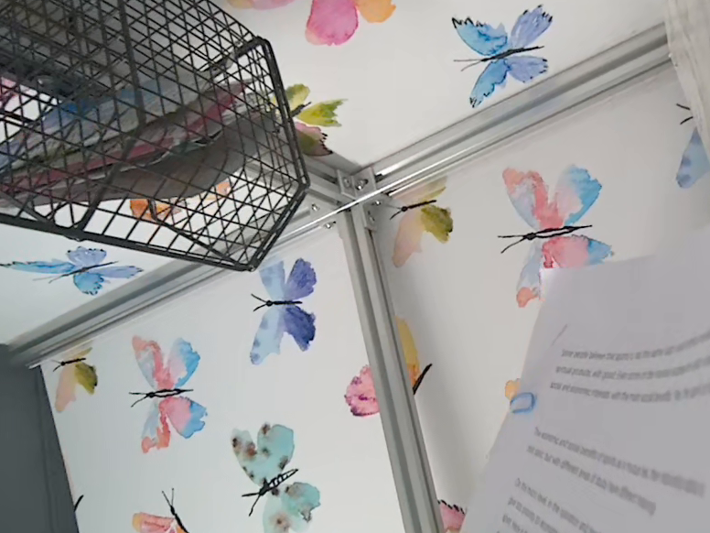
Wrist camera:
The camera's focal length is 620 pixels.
Identify the one closer to the camera: the spot at pixel (609, 246) or the spot at pixel (198, 365).
Going with the spot at pixel (609, 246).
distance camera the spot at pixel (435, 92)
In centimetres, please. Round it.
About 62 cm.
Give me the difference in range between the spot at pixel (427, 274) and the spot at pixel (338, 94), the first being farther. In centimetres, please. Round it.
Estimated 11 cm.
At what distance from the camera does the spot at pixel (421, 237) appear? In centimetres, please. Round it.
That's 72 cm.
what is distance of the spot at pixel (140, 334) to the camera
In centimetres, please. Round it.
93 cm from the camera.
Can you measure the spot at pixel (338, 94) to the spot at pixel (609, 246)? In centimetres, please. Round it.
About 30 cm.
Give an estimate of the distance between the spot at pixel (140, 334) and the spot at pixel (421, 237). In centimetres, please. Round it.
Close to 43 cm.
